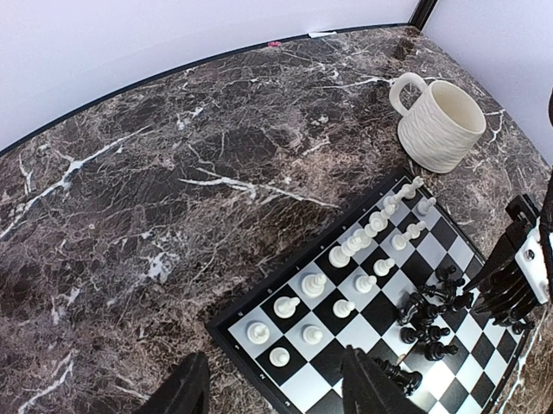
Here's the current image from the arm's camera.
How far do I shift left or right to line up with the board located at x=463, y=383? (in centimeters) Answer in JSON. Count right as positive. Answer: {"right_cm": 19.5}
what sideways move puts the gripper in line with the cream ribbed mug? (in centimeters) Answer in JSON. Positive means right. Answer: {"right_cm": 19.7}
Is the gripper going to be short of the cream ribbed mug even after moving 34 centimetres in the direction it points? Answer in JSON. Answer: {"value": false}
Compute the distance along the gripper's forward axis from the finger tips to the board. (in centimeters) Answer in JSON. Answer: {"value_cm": 6.7}
